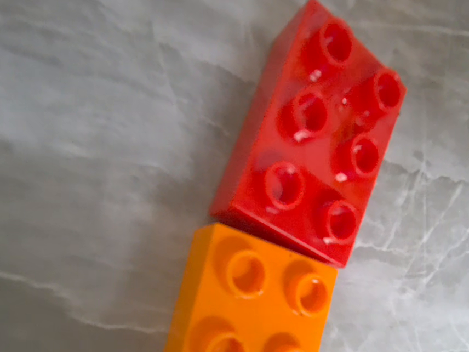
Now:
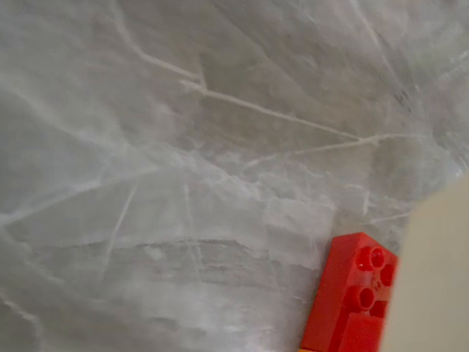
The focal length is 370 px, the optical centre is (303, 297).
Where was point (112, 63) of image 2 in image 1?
out of view
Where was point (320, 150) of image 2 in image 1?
out of view
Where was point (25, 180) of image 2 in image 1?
out of view
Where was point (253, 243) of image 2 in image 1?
[118, 1]
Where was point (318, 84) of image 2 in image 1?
out of view
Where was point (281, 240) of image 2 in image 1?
[180, 11]
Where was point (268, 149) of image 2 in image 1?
out of view
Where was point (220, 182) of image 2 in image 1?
out of view
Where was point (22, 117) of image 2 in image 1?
out of view
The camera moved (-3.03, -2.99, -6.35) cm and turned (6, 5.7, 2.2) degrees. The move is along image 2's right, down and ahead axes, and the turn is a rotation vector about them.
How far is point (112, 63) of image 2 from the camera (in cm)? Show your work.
Match in image 1: out of view, so can't triangulate
Depth ≈ 11.7 cm
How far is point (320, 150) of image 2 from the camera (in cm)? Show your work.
Match in image 1: out of view, so can't triangulate
Depth ≈ 16.4 cm
